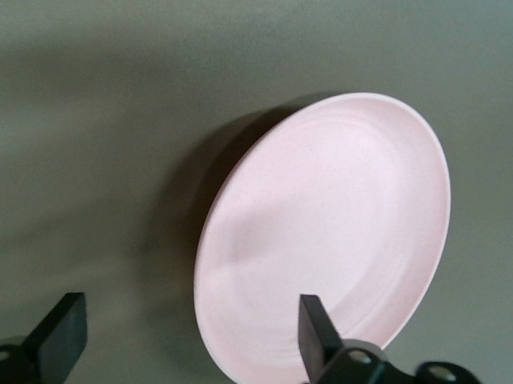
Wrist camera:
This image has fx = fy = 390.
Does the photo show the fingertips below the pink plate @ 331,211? yes
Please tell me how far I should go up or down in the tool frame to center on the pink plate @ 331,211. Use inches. 1.1 in up
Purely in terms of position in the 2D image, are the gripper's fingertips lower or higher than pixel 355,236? lower
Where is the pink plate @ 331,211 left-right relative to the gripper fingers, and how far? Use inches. 3.5 in to the right
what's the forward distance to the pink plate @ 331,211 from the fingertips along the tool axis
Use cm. 10.4 cm
